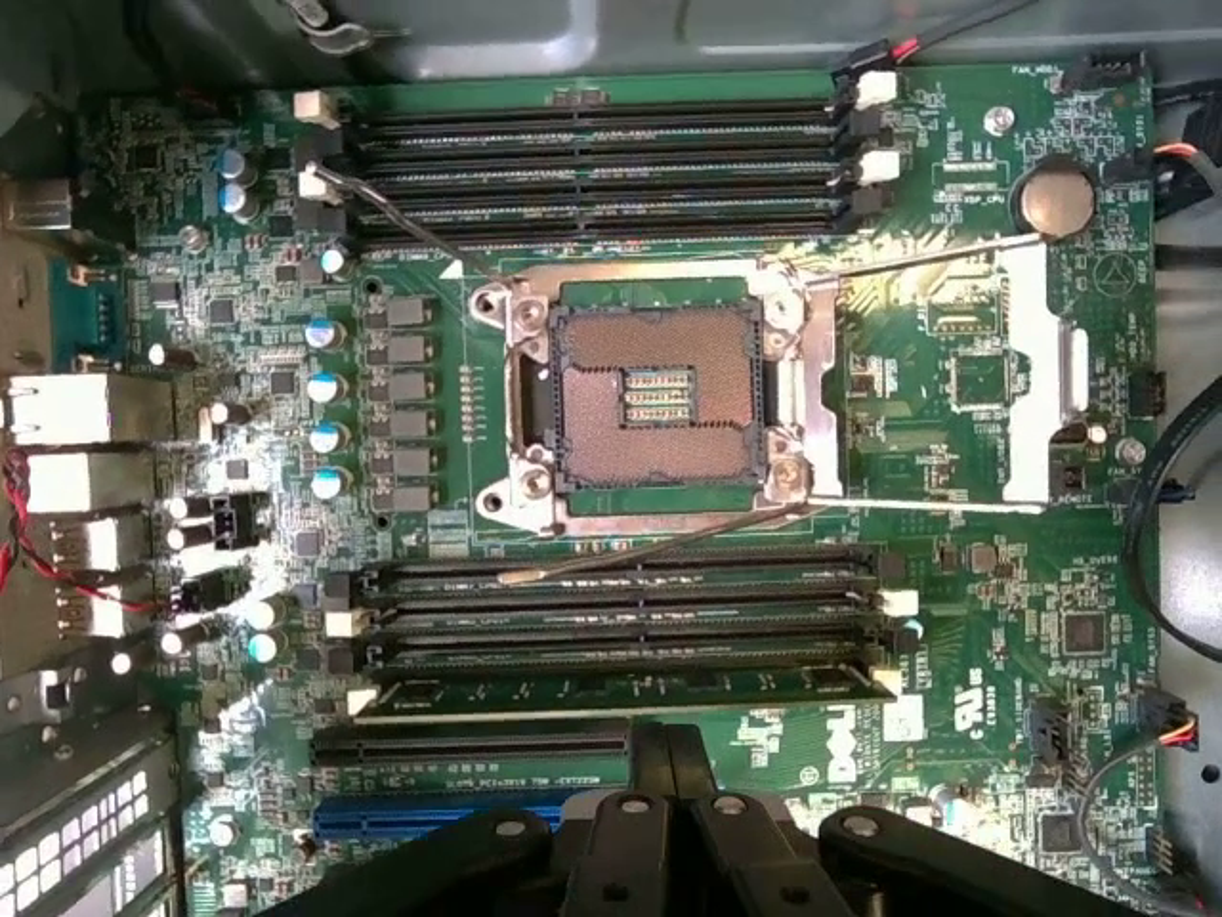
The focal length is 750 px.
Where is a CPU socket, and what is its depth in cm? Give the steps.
Pixel: (657, 400)
Endpoints: (554, 400), (760, 394)
Size in pixels = sqrt((760 - 554)^2 + (400 - 394)^2) = 206 px
Actual size: about 5.8 cm
Depth = focal length * actual size / size in pixels = 750 * 5.8 / 206 = 21.1 cm
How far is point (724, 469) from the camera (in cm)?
21.1
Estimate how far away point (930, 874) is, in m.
0.089
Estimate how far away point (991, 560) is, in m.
0.212
